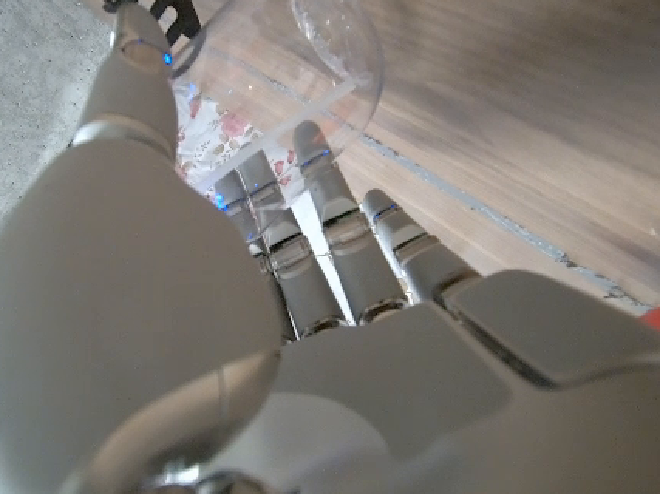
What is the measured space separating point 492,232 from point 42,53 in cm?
85.2

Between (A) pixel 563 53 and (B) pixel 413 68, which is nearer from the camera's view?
(A) pixel 563 53

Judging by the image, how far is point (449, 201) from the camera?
265 millimetres

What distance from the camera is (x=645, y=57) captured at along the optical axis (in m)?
0.092

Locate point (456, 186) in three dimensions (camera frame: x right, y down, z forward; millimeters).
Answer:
(73, -34, 229)

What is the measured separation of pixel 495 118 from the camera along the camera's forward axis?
0.473ft

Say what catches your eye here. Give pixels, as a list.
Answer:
- glass cup (303,31)

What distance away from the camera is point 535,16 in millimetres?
97

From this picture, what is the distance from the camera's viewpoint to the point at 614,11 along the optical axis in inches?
3.40

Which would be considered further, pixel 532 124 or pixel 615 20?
pixel 532 124

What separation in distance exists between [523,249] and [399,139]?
10.7 cm

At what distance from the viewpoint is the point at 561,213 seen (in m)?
0.180

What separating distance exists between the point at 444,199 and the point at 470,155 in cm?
8.7

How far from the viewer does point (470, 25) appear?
110mm

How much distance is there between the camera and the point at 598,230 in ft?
0.568

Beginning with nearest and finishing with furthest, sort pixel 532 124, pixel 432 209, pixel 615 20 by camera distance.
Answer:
pixel 615 20, pixel 532 124, pixel 432 209

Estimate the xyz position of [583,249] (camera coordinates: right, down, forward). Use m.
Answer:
(0.119, 0.001, 0.199)

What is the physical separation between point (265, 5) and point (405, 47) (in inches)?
2.14
